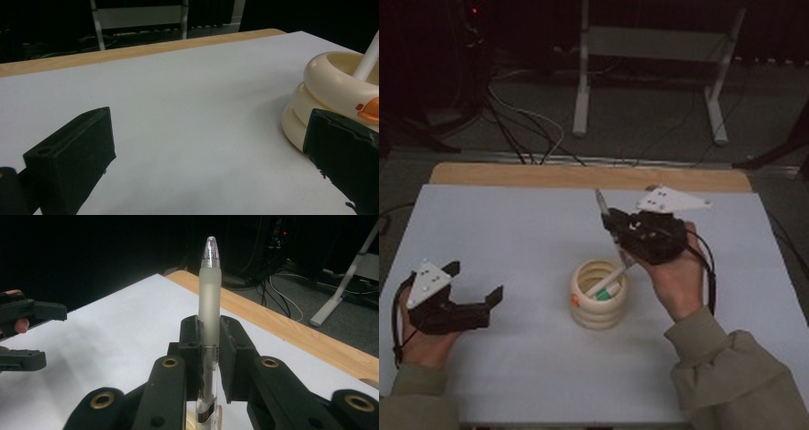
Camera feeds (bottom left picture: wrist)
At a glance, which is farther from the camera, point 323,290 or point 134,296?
point 323,290

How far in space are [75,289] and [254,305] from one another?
2.034ft

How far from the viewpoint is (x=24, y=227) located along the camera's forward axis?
543mm

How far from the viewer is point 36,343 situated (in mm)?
385

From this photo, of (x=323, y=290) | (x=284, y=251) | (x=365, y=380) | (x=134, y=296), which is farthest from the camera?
(x=284, y=251)

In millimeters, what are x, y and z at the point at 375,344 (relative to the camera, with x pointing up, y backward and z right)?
(-133, -1160, 1116)

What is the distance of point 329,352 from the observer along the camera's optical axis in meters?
0.376

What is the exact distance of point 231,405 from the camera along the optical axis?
28.2 centimetres

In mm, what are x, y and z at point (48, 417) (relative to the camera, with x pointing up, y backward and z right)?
(-136, -275, -200)

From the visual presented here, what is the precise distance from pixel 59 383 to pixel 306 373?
409 millimetres

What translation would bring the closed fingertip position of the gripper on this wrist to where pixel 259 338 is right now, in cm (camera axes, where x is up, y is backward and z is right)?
(-2.5, -26.9, 12.8)

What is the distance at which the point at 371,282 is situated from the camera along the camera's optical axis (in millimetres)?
1535

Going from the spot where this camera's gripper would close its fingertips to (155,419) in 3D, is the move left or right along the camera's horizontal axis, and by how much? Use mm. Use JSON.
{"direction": "left", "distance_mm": 17}

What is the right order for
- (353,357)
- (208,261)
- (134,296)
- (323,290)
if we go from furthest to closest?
(323,290)
(134,296)
(353,357)
(208,261)

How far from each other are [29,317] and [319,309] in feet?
5.271

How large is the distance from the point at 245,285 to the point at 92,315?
1464 millimetres

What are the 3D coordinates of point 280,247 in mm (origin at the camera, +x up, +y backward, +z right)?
(647, -1679, 800)

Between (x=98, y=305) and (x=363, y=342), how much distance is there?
146.6 centimetres

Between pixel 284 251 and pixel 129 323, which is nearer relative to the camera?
pixel 129 323

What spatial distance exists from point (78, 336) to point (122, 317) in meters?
0.097

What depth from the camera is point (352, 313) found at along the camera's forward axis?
1372 mm

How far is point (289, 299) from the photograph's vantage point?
154.4 centimetres

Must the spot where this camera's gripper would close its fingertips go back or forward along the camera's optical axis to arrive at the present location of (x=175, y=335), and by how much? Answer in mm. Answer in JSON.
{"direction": "forward", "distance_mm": 279}

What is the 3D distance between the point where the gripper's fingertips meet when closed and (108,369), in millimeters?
278

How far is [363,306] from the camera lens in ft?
4.668

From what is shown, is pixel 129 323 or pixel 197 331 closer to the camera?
pixel 197 331

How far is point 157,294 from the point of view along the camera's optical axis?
50.8cm
